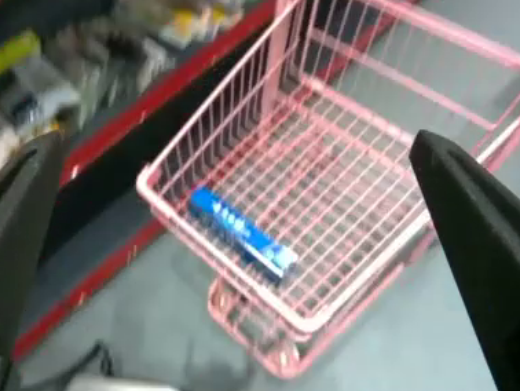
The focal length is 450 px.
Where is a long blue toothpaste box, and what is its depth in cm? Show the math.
Position in the image: (271, 254)
Edges: (191, 195), (289, 269)
Size in the image = √((289 − 191)² + (269 − 195)²) = 123 px
True size ≈ 19.8 cm
Distance from the camera = focal length × true size ÷ size in the image = 450 × 19.8 ÷ 123 = 72.4 cm
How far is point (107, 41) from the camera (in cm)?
104.3
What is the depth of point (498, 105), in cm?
143.3
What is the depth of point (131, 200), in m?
1.326
